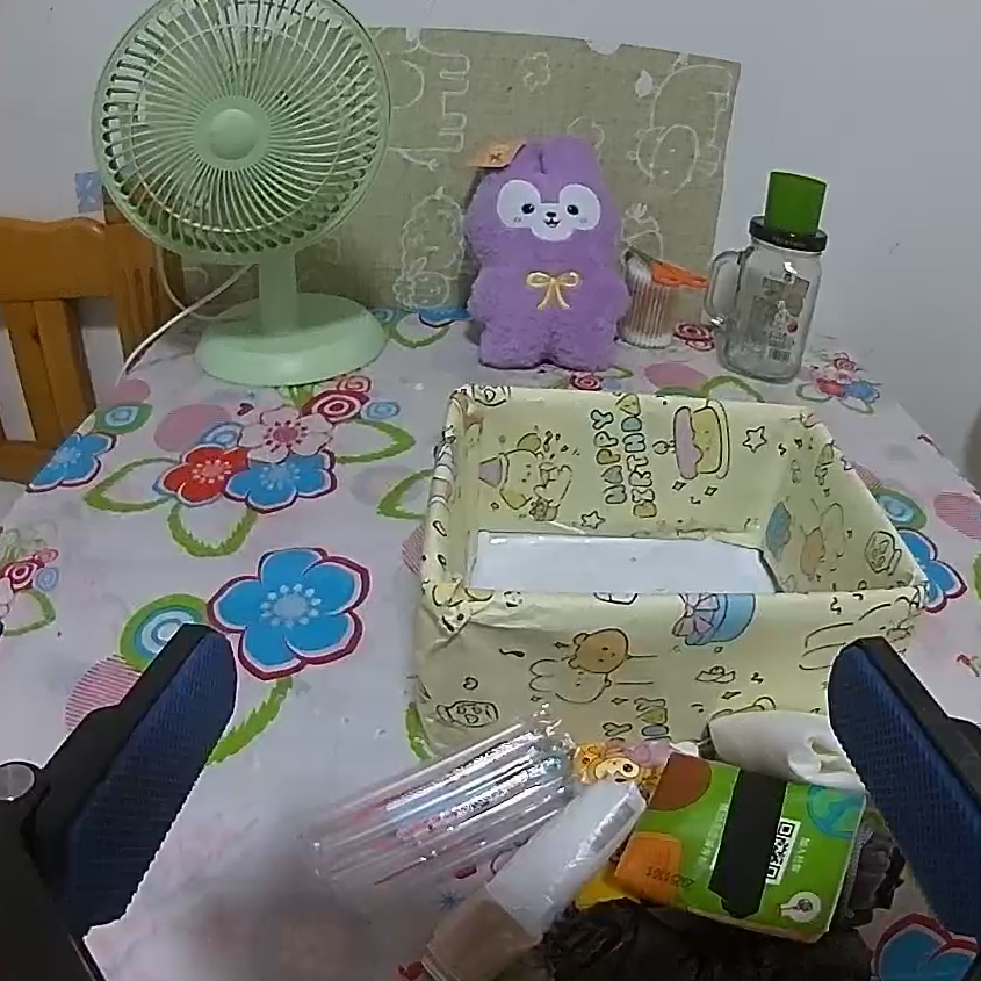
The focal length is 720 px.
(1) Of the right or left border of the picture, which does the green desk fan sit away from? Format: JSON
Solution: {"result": "right"}
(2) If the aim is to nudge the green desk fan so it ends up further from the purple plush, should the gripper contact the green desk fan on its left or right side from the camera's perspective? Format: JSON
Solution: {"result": "right"}
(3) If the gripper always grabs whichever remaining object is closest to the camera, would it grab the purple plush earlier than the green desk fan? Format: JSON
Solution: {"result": "no"}
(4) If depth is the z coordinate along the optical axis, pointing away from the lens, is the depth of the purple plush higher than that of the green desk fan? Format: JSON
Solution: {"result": "yes"}
